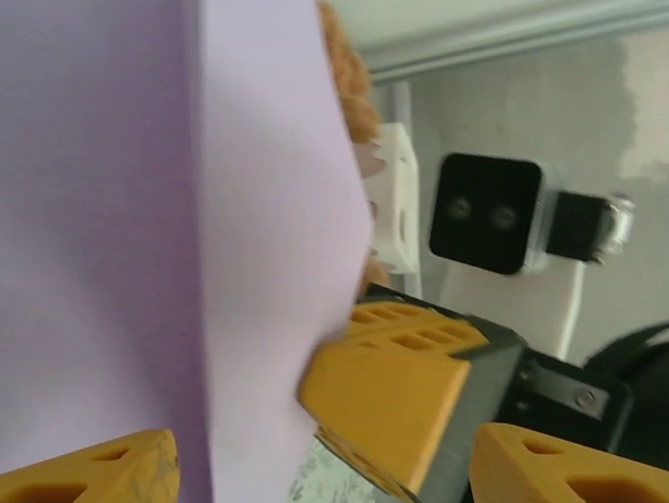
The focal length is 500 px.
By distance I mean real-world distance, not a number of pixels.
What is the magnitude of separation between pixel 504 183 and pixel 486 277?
3.8cm

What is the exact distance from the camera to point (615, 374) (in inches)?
8.47

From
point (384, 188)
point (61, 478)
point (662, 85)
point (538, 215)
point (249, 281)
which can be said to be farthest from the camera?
point (662, 85)

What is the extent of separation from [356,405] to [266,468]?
0.112 feet

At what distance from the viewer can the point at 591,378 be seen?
0.165 metres

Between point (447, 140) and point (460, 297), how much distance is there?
0.684 m

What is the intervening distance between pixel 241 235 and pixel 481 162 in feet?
0.355

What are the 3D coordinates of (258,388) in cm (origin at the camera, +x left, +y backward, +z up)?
(1.9, -12.2, -3.4)

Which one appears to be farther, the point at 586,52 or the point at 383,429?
the point at 586,52

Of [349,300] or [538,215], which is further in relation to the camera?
[538,215]

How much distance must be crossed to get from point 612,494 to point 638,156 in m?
0.795

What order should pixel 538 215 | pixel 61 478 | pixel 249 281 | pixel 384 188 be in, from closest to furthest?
pixel 61 478
pixel 249 281
pixel 538 215
pixel 384 188

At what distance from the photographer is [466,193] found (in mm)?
188

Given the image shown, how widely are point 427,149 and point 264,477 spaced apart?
2.544 feet

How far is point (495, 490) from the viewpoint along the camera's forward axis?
82 millimetres

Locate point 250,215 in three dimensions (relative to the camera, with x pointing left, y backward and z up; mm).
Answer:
(19, -111, 8)

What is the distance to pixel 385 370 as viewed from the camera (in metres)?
0.120

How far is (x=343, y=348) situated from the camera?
0.398 ft

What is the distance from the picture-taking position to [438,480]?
128mm

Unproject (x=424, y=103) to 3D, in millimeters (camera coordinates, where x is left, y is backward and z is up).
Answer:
(-153, -861, 252)

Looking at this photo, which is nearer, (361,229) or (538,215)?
(361,229)

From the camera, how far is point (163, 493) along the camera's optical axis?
0.085 m

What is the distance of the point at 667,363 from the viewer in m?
0.210
